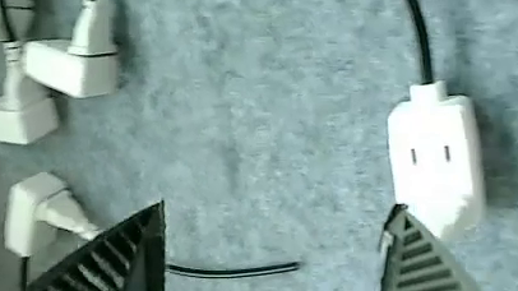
Question: Would it be false to say the white plug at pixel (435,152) is to the right of the white connector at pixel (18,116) from the camera's view?
Answer: no

Question: Suppose the robot is aiming for the white plug but is positioned above the white connector by mistake. To fix this, should it move right or left?
Answer: right

Question: Suppose both were swapped for identical balls at the same spots. Which ball would appear larger, the white plug or the white connector?
Answer: the white plug

